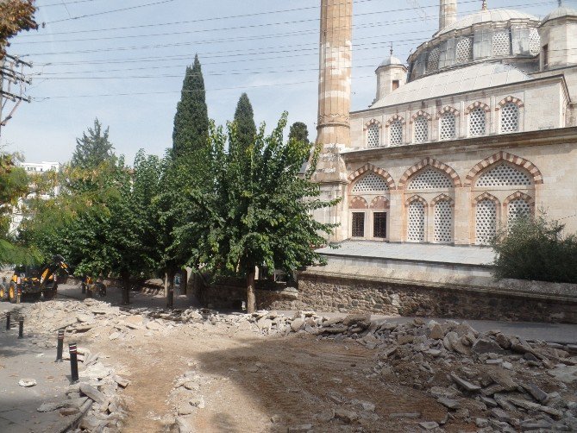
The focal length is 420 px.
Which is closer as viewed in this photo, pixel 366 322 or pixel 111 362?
pixel 111 362

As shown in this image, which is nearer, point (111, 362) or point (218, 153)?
point (111, 362)

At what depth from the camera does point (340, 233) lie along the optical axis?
64.6 feet

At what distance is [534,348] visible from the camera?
25.7 feet

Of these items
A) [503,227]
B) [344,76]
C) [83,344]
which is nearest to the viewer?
[83,344]

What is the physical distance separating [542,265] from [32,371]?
11.8 m

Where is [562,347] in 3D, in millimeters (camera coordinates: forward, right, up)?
(8068, 5291, -2521)

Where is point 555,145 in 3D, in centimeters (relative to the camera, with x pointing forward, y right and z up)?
(1509, 961, 257)

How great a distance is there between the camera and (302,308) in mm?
14688

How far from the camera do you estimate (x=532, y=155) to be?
1548 cm

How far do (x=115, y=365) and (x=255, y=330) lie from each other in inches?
172

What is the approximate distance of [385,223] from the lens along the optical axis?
1911cm

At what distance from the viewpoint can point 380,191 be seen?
63.3 ft

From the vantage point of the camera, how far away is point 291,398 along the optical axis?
6.96m

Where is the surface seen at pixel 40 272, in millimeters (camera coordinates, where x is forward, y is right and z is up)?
(19988, -11887, -2703)

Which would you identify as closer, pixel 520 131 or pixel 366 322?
pixel 366 322

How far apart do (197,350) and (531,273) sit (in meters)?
8.76

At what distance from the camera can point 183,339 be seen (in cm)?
1142

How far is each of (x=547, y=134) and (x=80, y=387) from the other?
16.1m

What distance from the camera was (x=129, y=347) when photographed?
34.7 ft

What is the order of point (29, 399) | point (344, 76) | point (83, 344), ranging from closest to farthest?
point (29, 399)
point (83, 344)
point (344, 76)

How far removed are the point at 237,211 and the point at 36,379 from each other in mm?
7480

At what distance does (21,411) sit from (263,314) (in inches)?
318
